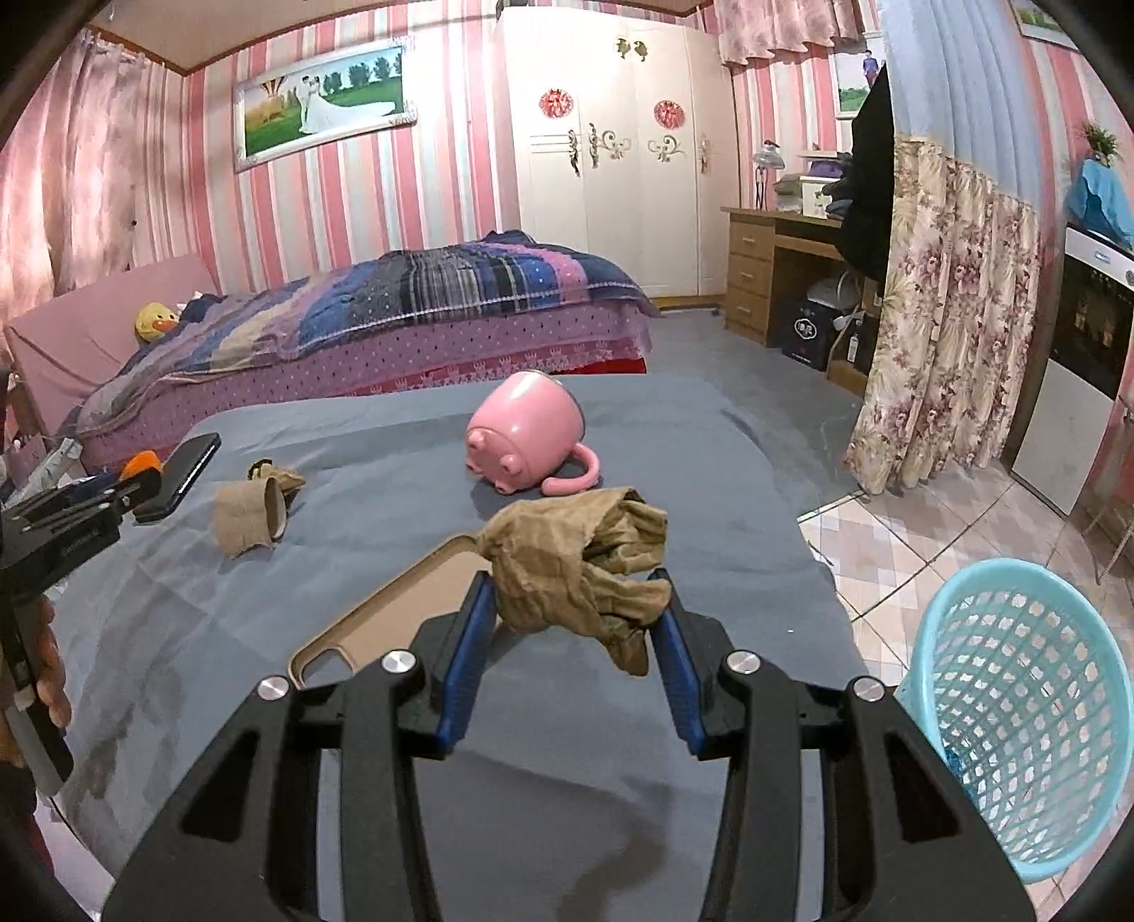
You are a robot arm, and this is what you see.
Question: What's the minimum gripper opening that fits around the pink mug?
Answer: Approximately 3.5 in.

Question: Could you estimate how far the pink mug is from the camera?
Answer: Approximately 12.1 in.

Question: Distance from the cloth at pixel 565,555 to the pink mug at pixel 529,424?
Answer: Approximately 8.5 in.

